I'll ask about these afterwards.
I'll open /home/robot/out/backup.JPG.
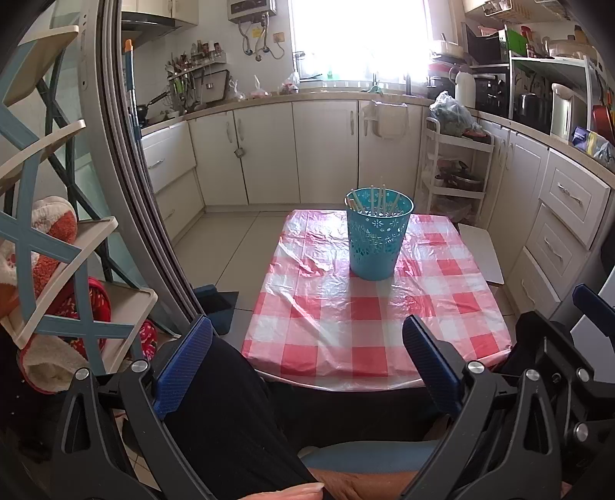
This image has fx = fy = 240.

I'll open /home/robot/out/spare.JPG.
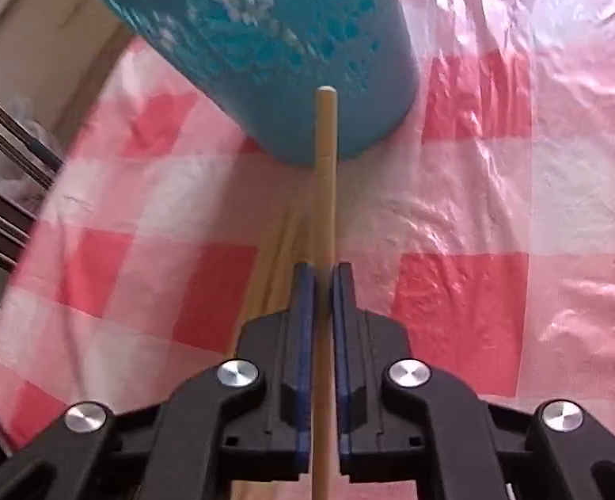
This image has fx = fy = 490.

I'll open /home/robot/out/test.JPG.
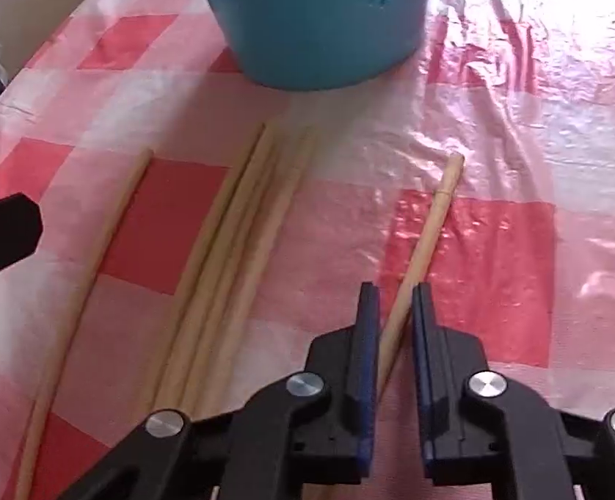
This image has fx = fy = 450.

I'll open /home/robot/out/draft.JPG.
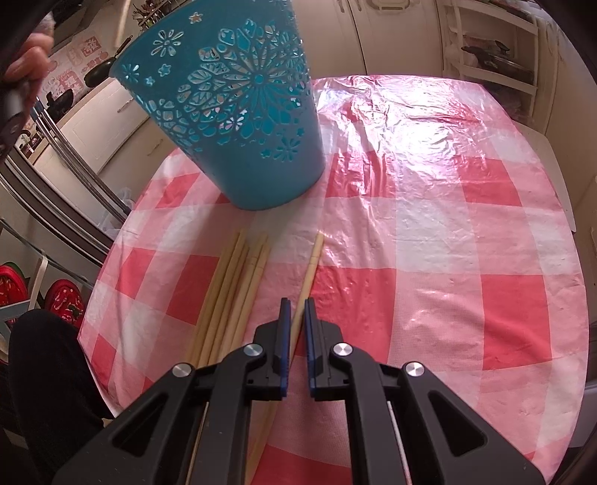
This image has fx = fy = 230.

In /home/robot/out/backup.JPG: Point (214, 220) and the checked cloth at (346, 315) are 1432 millimeters apart.
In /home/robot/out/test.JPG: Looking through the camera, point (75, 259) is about 169 millimeters away.
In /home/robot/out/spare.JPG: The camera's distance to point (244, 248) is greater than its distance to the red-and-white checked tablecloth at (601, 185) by 71 millimeters.
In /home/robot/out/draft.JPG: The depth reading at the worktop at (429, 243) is 125 millimeters.
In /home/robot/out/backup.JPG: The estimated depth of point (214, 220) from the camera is 1601 millimeters.
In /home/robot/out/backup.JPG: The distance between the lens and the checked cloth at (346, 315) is 411 millimeters.
